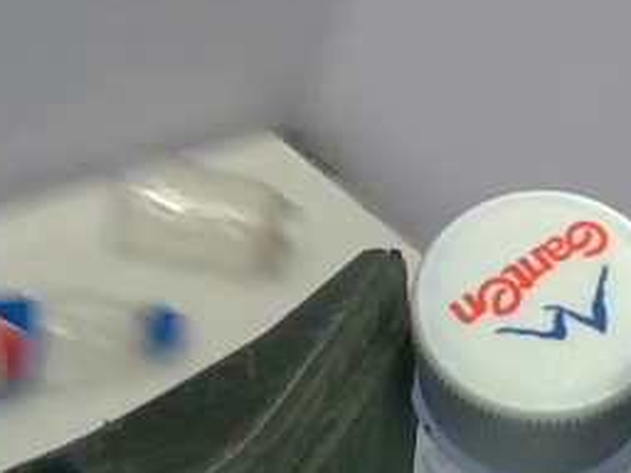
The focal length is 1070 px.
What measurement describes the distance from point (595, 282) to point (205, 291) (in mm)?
723

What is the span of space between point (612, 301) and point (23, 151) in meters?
0.77

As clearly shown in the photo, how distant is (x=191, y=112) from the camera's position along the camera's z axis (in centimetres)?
95.5

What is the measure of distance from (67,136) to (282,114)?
0.811 ft

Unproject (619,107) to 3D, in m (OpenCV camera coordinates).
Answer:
(0.246, -0.104, 0.837)

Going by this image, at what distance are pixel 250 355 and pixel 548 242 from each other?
0.126 ft

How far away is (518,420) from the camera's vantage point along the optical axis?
114 mm

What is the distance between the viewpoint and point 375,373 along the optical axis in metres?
0.12

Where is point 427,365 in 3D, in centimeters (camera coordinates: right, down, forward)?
(1.3, 1.4, 12.1)

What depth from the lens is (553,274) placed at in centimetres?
12.2

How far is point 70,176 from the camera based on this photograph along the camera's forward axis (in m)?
0.90

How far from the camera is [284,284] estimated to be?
86.6 cm

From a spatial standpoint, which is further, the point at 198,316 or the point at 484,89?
the point at 484,89

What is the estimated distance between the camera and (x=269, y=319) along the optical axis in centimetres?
83.3

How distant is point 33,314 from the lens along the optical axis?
698 mm

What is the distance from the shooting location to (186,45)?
888 millimetres

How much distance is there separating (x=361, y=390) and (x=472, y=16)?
0.83m

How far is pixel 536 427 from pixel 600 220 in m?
0.03

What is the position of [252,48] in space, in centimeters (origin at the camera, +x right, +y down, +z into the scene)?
(-5.0, -16.4, 95.3)
